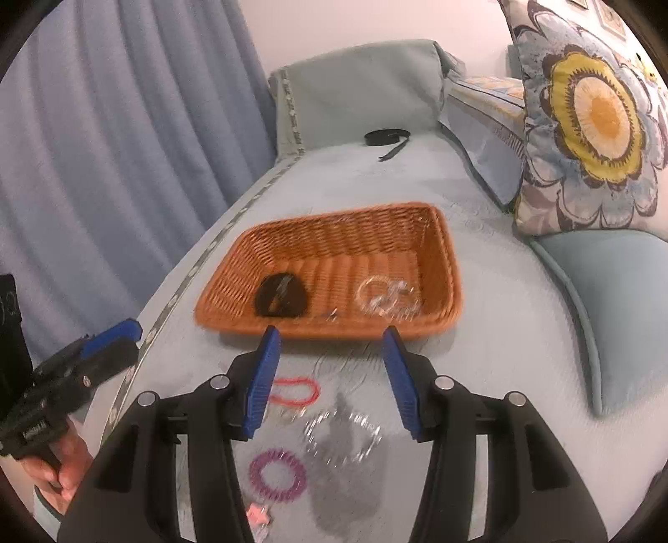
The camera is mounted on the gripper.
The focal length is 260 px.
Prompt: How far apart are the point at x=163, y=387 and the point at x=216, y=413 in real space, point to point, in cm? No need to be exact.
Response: 31

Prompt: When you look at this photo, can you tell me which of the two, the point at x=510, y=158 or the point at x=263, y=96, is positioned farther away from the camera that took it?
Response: point at x=263, y=96

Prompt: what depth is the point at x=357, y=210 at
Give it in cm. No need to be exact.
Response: 34

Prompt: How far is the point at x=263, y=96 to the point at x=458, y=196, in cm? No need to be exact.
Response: 111

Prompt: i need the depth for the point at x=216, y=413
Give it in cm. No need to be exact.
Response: 6

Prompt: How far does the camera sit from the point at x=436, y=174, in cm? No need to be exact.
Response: 55

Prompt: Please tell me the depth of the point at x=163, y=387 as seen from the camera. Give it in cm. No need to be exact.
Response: 27

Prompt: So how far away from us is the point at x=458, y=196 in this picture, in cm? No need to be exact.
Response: 45

